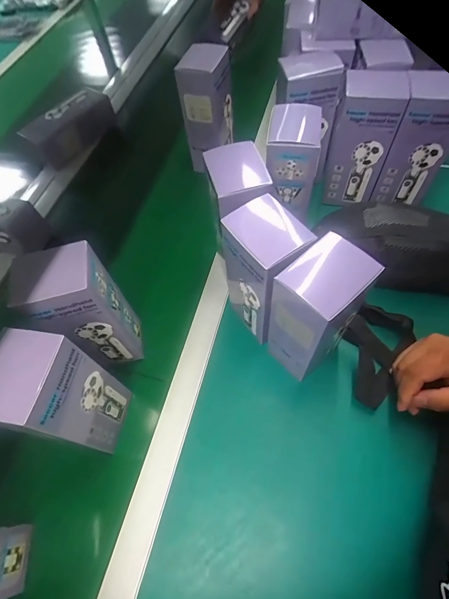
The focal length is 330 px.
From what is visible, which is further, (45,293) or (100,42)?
(100,42)

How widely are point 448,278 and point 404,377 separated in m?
0.187

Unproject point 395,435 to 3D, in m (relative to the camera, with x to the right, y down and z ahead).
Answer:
(0.222, 0.177, 0.430)

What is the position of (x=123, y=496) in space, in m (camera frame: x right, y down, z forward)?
(-0.163, 0.317, 0.534)

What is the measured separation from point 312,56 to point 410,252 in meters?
0.338

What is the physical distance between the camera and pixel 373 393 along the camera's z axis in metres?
0.444

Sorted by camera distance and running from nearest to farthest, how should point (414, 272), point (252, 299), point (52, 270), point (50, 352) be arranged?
point (50, 352) < point (52, 270) < point (252, 299) < point (414, 272)

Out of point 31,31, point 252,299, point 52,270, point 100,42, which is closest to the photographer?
point 52,270

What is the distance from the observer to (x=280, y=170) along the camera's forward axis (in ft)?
1.394

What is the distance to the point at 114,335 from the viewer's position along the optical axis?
414mm

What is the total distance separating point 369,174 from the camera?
1.742 ft

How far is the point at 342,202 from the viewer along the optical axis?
580 millimetres

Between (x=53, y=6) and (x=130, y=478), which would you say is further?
(x=53, y=6)

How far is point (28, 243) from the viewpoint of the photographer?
0.566 metres

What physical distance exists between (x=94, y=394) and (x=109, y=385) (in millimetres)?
32

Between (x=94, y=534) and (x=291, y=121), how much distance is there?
2.249ft

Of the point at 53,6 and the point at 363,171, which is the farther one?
the point at 53,6

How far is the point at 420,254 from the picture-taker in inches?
17.26

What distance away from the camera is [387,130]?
1.517 ft

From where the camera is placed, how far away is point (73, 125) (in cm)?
71.2

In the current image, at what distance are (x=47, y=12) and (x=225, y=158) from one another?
128.4 cm

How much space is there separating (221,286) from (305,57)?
37.0 cm

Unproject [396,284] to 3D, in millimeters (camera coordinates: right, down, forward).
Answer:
(251, -22, 482)
